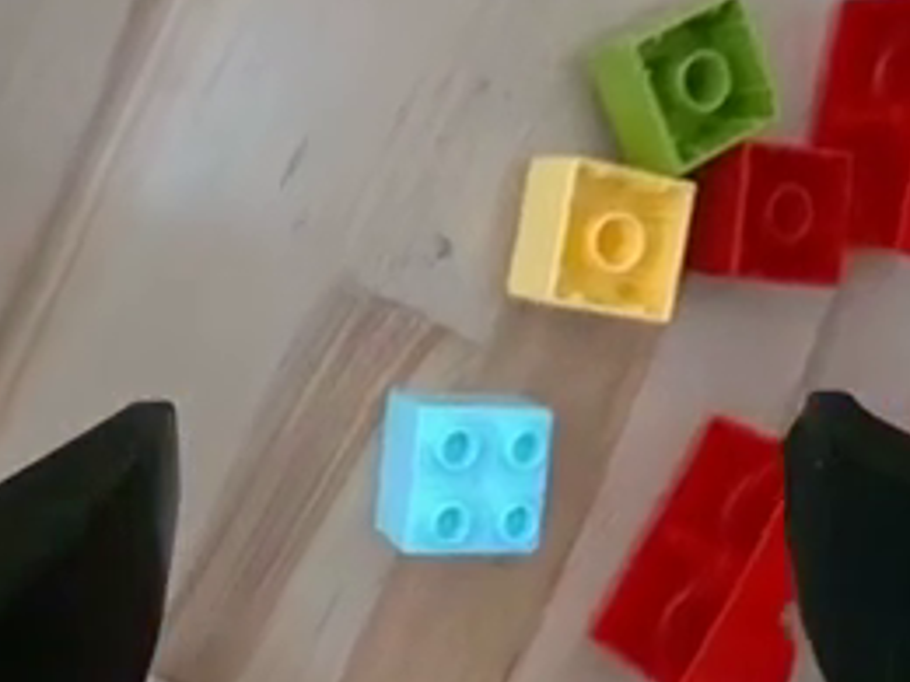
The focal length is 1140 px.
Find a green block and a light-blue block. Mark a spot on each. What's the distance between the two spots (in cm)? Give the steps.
Green block: at (680, 71), depth ≈ 24.8 cm
Light-blue block: at (460, 442), depth ≈ 23.9 cm
Offset across the image ≈ 9.3 cm
Depth offset = 24.8 - 23.9 = 0.9 cm
Straight-line distance = sqrt(offset across the image^2 + depth offset^2) = sqrt(9.3^2 + 0.9^2) = 9.3 cm
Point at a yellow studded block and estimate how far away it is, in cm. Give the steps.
Position in the image: (600, 211)
Opposite edges: (518, 223), (683, 253)
Apparent size = sqrt((683 - 518)^2 + (253 - 223)^2) = 168 px
True size ≈ 3.7 cm
Distance = focal length * true size / apparent size = 1140 * 3.7 / 168 = 25.1 cm
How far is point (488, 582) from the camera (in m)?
0.265
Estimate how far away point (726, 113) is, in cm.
26.1
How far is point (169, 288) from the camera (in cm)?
23.4
